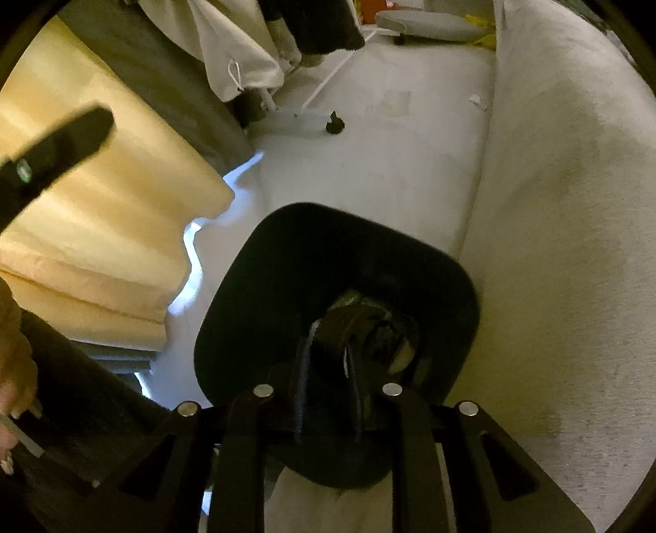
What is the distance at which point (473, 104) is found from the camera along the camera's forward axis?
1.701 feet

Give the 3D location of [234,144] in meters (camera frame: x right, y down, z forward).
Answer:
(-0.238, -0.336, 0.547)

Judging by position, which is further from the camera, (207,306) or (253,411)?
(207,306)

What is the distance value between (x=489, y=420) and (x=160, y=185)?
583mm

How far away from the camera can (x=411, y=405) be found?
0.068 meters

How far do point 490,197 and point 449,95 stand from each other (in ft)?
1.842

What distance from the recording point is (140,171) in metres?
0.352

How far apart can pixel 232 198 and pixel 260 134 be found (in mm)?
251

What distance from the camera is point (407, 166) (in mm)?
520

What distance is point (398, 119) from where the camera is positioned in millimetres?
561

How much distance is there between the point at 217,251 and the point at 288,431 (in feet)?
2.011

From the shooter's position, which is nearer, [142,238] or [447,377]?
[447,377]

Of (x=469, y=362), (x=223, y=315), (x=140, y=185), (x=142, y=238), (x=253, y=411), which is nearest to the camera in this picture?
(x=253, y=411)

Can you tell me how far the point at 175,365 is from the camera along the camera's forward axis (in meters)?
0.577

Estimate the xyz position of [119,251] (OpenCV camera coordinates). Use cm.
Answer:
(-40.9, -4.8, 36.8)

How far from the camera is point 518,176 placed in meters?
0.164

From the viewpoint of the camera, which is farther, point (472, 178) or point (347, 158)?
point (347, 158)

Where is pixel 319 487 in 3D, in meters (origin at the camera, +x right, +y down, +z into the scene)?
(-0.008, 0.191, 0.167)

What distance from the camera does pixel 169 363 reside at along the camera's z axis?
0.584 meters

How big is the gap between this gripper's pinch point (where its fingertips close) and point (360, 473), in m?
0.135

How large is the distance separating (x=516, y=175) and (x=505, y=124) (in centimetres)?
18.3

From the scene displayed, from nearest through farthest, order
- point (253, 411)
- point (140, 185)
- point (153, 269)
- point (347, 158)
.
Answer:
point (253, 411) → point (140, 185) → point (153, 269) → point (347, 158)

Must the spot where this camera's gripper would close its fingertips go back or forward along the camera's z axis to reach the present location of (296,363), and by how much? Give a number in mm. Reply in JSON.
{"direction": "back", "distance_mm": 34}

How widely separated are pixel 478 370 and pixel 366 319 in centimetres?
8.3

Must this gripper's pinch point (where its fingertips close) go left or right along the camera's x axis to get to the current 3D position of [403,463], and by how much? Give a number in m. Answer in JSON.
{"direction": "right", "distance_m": 0.017}

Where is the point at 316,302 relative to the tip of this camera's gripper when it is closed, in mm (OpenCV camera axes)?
(-21, 9, 295)

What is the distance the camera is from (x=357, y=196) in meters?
0.532
